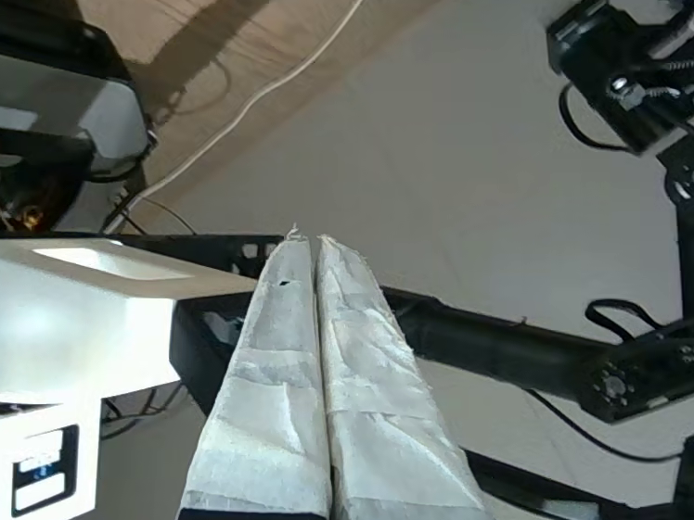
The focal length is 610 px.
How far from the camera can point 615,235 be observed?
4.005ft

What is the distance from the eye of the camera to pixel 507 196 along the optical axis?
1262 mm

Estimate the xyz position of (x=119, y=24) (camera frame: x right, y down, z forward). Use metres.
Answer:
(-0.340, -0.352, 0.873)

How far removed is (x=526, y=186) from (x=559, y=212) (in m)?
0.081

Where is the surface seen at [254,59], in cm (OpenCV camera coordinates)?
(-17.5, -37.3, 112.9)

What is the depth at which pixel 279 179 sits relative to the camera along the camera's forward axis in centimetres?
134.9

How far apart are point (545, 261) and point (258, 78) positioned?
0.654 metres

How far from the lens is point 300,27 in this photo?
112.5 centimetres

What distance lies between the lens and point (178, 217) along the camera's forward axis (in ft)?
4.700

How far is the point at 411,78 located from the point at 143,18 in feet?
1.875

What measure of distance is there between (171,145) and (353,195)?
393 mm

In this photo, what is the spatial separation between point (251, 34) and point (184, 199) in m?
0.493

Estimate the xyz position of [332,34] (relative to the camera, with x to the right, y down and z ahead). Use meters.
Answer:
(-0.033, -0.436, 1.199)

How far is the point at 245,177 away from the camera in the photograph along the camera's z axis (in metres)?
1.377

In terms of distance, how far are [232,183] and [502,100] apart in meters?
0.595

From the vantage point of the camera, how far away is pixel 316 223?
4.424 ft

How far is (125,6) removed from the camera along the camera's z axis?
0.847m

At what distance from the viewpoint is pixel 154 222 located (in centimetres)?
145.6
